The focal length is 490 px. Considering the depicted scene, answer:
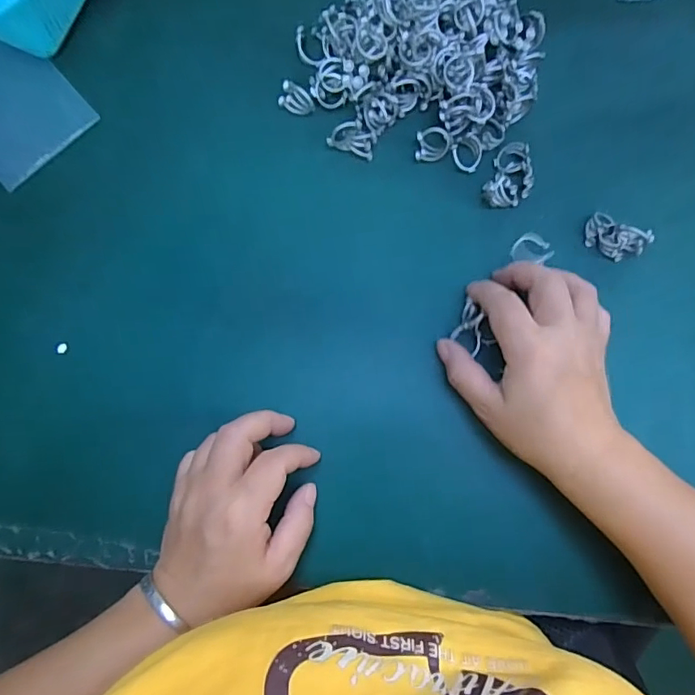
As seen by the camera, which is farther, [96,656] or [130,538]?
[130,538]

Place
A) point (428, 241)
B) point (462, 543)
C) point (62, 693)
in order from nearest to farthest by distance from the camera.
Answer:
1. point (62, 693)
2. point (462, 543)
3. point (428, 241)

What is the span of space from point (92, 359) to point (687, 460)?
1.346ft

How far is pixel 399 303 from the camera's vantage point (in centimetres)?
34.8

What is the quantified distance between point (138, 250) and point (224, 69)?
138mm

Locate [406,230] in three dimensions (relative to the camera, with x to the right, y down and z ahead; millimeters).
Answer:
(43, -78, 354)

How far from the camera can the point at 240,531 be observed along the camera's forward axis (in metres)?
0.27

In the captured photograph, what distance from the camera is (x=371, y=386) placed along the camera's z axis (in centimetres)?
33.9

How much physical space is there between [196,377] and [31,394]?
110mm

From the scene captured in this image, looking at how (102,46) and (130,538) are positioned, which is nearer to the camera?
(130,538)

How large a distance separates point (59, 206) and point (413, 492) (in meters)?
0.31

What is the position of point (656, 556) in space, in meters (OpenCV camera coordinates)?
(0.171, 0.117, 0.253)

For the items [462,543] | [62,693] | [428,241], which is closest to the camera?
[62,693]

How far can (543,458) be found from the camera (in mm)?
282

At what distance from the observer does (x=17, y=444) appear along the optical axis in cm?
34.2

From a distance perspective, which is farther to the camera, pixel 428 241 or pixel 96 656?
pixel 428 241

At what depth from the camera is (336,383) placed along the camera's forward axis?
1.122 ft

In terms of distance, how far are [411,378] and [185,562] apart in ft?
0.59

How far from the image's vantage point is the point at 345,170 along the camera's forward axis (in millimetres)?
362

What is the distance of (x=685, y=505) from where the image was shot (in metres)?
0.25

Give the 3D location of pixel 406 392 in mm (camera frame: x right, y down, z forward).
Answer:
(42, 33, 335)

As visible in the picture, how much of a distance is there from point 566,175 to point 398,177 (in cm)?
12.1

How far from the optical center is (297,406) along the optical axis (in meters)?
0.34
